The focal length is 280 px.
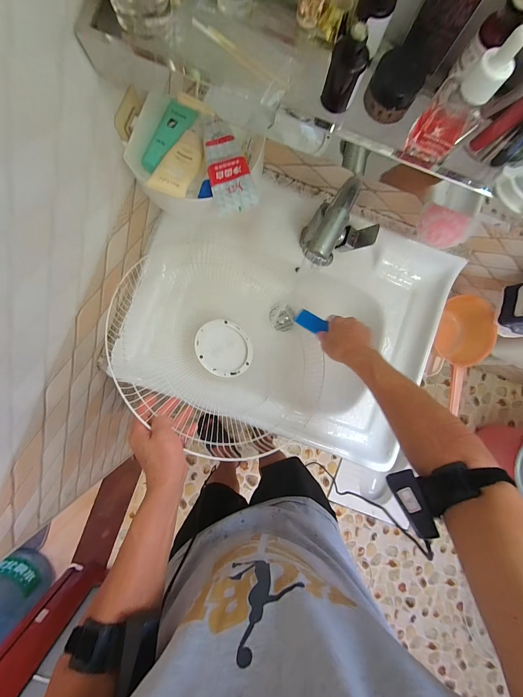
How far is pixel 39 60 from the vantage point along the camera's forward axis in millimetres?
247

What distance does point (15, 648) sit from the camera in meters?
0.893

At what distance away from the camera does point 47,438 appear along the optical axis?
18.62 inches

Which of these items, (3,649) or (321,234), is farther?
(3,649)

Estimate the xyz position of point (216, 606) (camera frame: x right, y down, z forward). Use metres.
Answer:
(-0.044, 0.254, 0.278)

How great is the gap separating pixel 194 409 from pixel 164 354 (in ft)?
0.502

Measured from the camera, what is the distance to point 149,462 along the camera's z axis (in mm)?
378

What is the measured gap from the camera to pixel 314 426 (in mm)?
558

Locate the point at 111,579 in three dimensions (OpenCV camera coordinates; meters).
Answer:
(-0.173, 0.267, 0.327)

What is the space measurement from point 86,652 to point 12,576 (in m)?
1.289

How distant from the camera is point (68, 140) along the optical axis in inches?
11.94

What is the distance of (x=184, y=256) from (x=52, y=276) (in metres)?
0.271

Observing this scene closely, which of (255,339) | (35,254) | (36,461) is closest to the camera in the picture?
(35,254)

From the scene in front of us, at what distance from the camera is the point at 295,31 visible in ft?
0.979

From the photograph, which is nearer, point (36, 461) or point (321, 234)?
point (321, 234)

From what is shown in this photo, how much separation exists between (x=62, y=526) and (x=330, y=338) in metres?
1.484

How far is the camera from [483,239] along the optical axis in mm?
523

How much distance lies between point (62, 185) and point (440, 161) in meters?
0.404

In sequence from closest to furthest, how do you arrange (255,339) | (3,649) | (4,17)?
(4,17), (255,339), (3,649)

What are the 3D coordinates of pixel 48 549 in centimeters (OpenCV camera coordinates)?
(-94.7, 89.1, 125.7)

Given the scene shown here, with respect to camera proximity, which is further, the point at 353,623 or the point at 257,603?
the point at 257,603

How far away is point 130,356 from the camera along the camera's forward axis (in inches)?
21.33

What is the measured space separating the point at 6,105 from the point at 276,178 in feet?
1.332
